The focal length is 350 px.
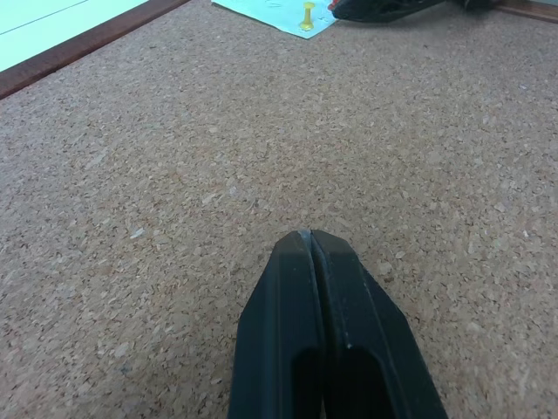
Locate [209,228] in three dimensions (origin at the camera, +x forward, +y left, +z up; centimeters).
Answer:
(11.0, 2.2, -0.5)

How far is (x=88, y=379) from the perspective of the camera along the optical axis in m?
0.084

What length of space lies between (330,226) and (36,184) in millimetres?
105

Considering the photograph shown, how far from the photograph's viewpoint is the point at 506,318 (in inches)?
3.61

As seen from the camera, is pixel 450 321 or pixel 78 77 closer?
pixel 450 321

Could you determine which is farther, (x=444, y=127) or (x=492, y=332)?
(x=444, y=127)

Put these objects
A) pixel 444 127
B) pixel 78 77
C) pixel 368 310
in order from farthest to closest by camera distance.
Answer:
pixel 78 77 → pixel 444 127 → pixel 368 310

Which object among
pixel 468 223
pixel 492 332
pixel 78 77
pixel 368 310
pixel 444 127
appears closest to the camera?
pixel 368 310

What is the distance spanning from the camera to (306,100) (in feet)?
0.492

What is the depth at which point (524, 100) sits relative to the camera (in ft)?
0.487

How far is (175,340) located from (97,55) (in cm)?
15.9

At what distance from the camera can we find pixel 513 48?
17.5 centimetres

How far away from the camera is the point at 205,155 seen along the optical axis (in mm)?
130

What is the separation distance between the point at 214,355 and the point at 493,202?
0.101 meters

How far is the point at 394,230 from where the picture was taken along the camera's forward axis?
109 mm

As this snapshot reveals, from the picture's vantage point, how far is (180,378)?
0.084 meters

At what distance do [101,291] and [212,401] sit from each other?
0.146ft

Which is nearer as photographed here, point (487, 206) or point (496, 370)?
point (496, 370)

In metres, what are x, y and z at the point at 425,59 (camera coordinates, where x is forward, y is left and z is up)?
(0.170, -0.073, 0.076)

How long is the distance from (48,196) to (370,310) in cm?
11.3

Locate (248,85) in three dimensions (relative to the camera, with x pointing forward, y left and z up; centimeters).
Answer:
(15.8, 1.4, 5.8)

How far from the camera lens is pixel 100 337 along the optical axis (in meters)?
0.090

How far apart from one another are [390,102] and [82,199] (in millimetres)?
128
